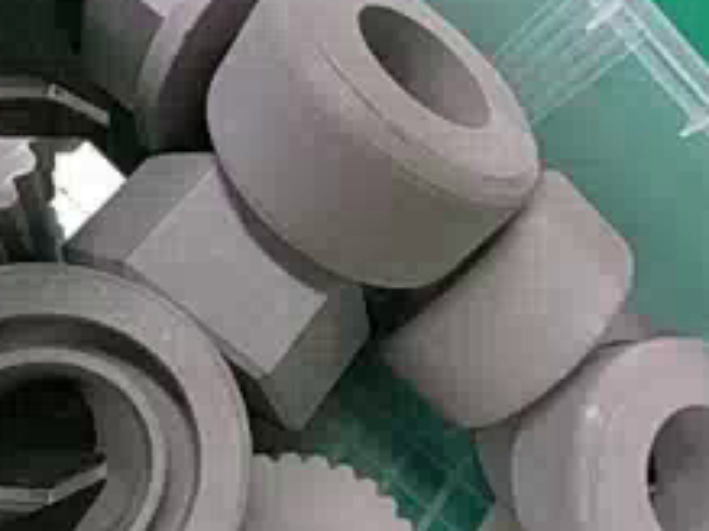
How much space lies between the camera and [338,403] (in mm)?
299

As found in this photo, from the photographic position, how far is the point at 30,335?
179 mm

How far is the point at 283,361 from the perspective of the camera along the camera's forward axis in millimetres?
203

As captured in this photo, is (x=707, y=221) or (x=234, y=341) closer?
(x=234, y=341)

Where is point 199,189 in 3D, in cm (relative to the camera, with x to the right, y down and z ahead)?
(-4.4, -2.2, 20.5)

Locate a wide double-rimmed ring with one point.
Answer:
[205, 435]

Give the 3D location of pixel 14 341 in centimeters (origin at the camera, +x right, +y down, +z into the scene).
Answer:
(-8.3, 1.9, 17.7)

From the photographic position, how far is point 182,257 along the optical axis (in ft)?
0.655

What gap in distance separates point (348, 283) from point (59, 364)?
0.083 metres

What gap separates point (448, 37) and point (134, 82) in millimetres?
105

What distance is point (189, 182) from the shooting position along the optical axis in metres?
0.207

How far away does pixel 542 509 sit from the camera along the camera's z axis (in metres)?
0.229

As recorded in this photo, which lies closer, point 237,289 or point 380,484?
point 237,289

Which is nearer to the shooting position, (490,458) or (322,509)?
(322,509)

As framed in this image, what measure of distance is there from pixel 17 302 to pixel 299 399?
0.295 feet

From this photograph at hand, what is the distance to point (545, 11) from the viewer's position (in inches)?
9.01

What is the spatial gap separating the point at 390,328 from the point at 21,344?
0.123 m

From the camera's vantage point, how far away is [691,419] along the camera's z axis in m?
0.248
